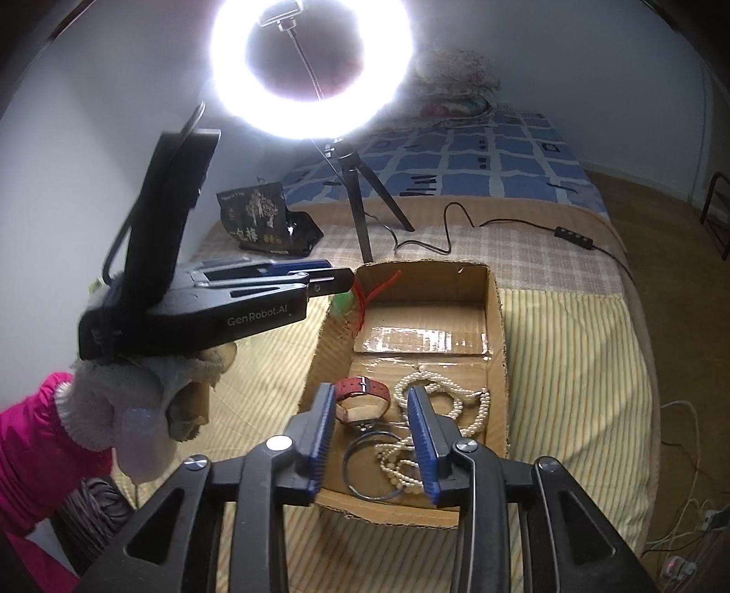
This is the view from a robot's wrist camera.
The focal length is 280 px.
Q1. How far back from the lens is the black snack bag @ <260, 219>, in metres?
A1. 0.49

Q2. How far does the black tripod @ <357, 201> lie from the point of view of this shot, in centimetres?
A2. 40

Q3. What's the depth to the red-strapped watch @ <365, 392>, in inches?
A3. 10

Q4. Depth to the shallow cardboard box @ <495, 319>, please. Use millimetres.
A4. 265

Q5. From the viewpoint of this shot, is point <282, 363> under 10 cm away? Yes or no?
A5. no

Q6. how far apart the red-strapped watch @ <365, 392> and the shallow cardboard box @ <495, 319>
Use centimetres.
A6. 15

